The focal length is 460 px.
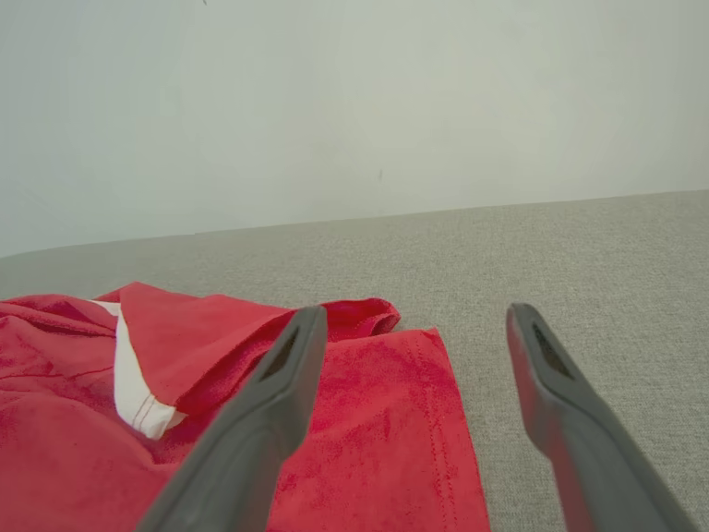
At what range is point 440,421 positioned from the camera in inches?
8.16

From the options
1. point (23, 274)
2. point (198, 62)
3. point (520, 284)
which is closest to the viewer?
point (520, 284)

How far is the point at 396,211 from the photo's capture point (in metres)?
0.668

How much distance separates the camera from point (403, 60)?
57.0cm

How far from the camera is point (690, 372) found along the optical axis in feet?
0.682

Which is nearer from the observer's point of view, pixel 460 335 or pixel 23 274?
pixel 460 335

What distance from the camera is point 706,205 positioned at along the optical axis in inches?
14.56

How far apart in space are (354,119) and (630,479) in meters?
0.607

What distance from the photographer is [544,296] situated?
285 millimetres

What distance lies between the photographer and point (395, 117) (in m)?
0.606

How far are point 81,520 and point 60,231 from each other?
0.743 meters

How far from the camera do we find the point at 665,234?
0.329 m

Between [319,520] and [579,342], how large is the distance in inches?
6.42

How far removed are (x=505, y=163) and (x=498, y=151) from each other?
0.019 metres

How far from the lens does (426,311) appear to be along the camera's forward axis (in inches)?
11.64

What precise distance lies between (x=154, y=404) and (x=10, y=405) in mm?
111

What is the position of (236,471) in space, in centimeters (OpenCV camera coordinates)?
(-1.7, 3.0, 7.0)

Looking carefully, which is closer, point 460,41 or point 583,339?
point 583,339

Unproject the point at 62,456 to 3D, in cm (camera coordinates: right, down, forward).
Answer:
(-14.1, 9.3, 24.0)

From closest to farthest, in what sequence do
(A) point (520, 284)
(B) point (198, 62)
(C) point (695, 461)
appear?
(C) point (695, 461), (A) point (520, 284), (B) point (198, 62)

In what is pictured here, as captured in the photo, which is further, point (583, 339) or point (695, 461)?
point (583, 339)

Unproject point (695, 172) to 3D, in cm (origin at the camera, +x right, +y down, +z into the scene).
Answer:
(45.2, -12.6, 53.8)

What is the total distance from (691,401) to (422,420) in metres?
0.132
